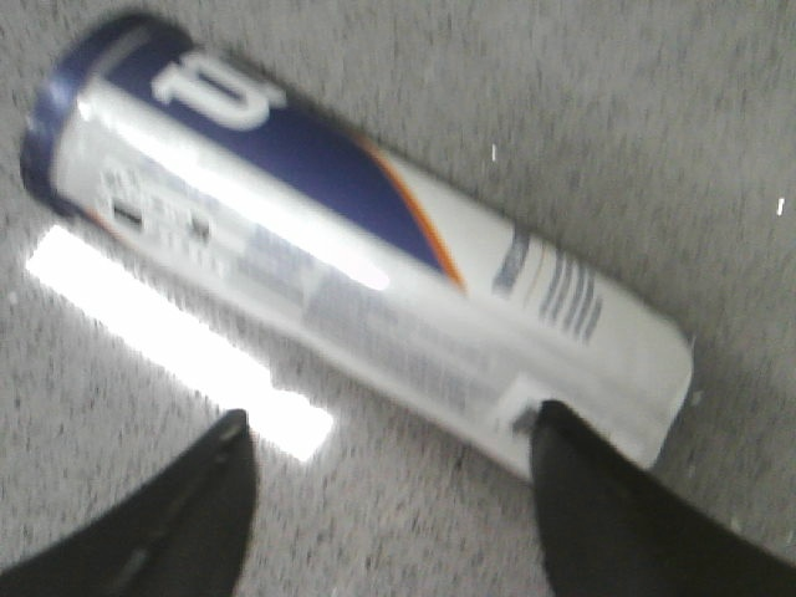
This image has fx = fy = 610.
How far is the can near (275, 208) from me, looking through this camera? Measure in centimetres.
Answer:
~17.6 centimetres
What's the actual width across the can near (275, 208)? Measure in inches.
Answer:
~2.6 inches
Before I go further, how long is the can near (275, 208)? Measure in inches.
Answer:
~8.2 inches
